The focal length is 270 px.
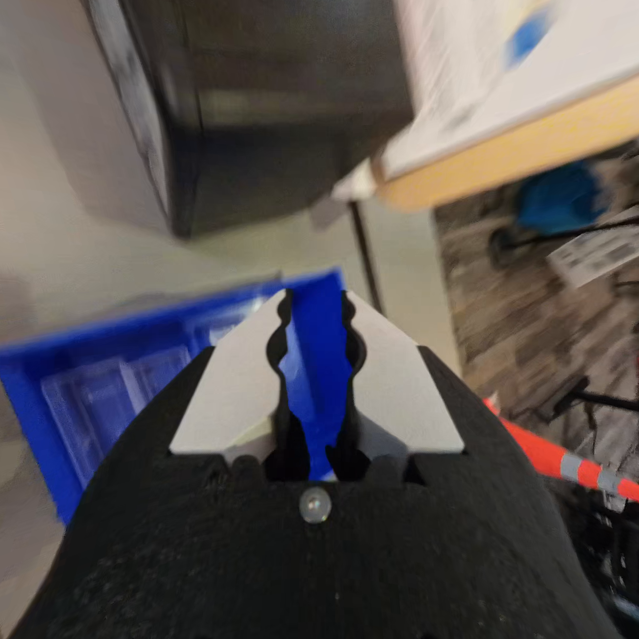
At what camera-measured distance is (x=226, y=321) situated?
0.33 m

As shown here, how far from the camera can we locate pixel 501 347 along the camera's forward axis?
1.71 metres

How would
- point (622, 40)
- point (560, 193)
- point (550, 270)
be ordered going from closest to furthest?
1. point (622, 40)
2. point (560, 193)
3. point (550, 270)

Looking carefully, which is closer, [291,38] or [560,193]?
[291,38]

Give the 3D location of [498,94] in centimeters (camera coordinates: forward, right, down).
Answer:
(22.2, 14.8, -18.6)

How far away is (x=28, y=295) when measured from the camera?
0.819 feet

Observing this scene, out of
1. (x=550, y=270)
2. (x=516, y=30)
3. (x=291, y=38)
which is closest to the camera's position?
(x=291, y=38)

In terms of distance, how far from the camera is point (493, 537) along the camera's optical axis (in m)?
0.04

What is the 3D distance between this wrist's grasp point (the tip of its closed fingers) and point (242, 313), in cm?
19.8

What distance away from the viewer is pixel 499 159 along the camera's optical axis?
9.24 inches

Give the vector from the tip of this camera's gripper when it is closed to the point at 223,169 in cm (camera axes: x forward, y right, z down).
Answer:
(1.1, -5.8, -7.6)

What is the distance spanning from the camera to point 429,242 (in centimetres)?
49.7

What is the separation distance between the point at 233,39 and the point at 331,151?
8.1 centimetres

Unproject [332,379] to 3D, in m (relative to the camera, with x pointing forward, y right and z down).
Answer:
(0.356, 0.018, 0.080)

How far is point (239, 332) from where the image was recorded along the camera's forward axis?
0.10 meters

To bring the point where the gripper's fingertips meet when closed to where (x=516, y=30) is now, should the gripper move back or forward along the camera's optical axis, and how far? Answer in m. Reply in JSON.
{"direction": "forward", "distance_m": 0.054}

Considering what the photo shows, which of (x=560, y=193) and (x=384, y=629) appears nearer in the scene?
(x=384, y=629)

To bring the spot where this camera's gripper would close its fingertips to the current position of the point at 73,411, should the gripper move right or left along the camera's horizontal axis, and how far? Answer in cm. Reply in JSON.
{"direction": "left", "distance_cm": 23.4}

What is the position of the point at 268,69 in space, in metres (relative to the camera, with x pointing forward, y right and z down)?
(0.131, -0.025, -0.122)

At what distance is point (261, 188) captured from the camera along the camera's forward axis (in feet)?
0.71

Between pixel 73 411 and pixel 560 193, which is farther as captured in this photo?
pixel 560 193

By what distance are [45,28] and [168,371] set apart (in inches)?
13.50

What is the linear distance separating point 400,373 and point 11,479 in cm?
37.4

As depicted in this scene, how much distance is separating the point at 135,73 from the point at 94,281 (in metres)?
0.20

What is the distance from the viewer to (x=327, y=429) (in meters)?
0.36

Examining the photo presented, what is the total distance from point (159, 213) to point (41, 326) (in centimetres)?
15.7

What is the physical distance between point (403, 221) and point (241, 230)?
11.06 inches
